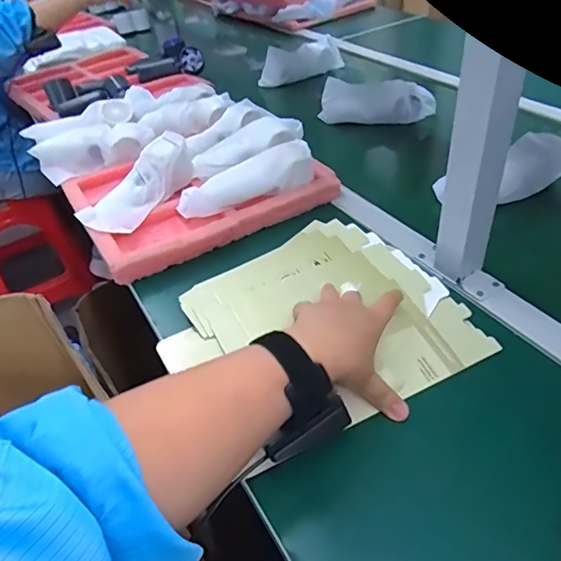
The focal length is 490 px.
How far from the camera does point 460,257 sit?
1.688 feet

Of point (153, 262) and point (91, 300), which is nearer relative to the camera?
point (153, 262)

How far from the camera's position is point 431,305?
49.9 cm

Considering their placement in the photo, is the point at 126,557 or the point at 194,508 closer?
the point at 126,557

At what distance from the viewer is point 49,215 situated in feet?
4.682

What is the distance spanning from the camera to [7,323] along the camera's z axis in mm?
850

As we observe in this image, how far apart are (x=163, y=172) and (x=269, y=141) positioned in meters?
0.159

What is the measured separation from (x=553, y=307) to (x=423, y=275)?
0.595 metres

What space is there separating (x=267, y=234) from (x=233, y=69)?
1345 mm

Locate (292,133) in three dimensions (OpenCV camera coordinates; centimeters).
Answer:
(1.8, -21.6, 71.4)

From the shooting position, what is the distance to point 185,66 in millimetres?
1085

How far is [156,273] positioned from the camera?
0.598m

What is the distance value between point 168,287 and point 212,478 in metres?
0.315

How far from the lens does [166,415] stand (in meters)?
0.299

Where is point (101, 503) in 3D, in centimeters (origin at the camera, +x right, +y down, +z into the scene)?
(-9.4, 11.7, 25.4)

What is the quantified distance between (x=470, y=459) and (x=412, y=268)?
206 millimetres

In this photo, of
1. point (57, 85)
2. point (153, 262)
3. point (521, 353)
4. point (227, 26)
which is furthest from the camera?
point (227, 26)

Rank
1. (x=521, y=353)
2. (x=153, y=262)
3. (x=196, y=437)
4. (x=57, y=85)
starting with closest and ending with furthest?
(x=196, y=437) → (x=521, y=353) → (x=153, y=262) → (x=57, y=85)

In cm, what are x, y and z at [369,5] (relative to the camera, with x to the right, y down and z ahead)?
(26.9, -83.3, 147.2)

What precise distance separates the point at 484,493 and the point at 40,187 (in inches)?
52.48

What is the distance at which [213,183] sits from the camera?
0.636 meters

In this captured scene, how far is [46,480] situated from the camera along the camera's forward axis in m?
0.241

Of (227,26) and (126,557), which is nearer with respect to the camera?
(126,557)
